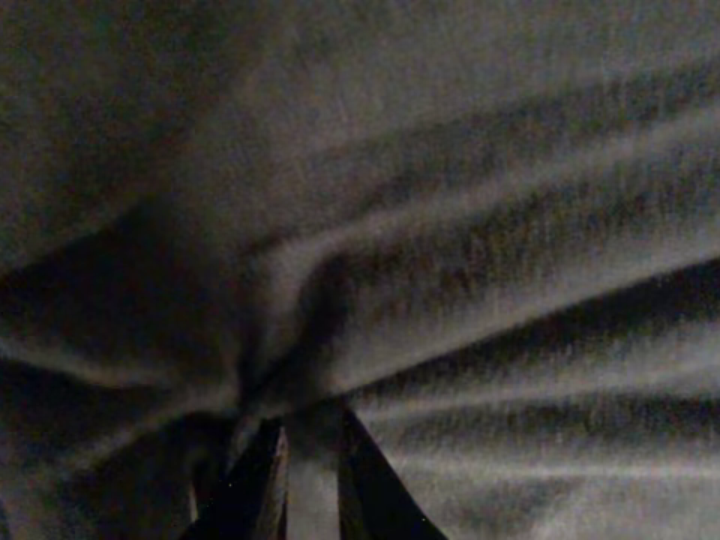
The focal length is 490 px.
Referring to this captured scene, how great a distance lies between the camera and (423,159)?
3.41 inches

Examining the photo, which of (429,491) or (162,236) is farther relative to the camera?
(429,491)

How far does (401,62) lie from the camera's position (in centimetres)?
8.0

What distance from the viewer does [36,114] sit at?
7.5 centimetres

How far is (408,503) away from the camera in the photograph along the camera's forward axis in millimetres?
63

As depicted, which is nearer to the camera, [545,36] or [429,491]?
[545,36]

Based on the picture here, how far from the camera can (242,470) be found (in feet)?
0.230

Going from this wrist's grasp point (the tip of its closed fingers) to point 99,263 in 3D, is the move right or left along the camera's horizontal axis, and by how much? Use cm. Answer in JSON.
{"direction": "left", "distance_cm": 3.8}

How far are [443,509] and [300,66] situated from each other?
97mm

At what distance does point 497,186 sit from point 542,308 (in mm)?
28

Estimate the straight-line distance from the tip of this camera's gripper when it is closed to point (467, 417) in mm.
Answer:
34

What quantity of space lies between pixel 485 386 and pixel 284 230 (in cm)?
5.2

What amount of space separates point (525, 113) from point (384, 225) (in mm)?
31

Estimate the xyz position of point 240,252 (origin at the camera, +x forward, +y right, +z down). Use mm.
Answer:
(88, -22, -3)

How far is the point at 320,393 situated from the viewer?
0.316 ft

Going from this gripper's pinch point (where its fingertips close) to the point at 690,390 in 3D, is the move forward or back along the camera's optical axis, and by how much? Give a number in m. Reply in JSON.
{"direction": "forward", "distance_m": 0.020}

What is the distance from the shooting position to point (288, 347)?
9.3cm

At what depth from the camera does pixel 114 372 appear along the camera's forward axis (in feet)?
0.295

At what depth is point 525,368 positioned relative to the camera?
104 millimetres

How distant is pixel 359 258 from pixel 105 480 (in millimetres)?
69

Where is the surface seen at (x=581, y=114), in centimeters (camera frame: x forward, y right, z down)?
(8.9, 3.9, -2.7)

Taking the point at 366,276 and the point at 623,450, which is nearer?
the point at 366,276

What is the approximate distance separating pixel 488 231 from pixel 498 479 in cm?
5.7

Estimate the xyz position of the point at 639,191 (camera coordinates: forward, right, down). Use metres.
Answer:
(0.096, 0.052, -0.015)

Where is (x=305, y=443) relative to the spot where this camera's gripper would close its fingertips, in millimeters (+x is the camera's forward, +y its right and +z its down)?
(5, -2, 2)
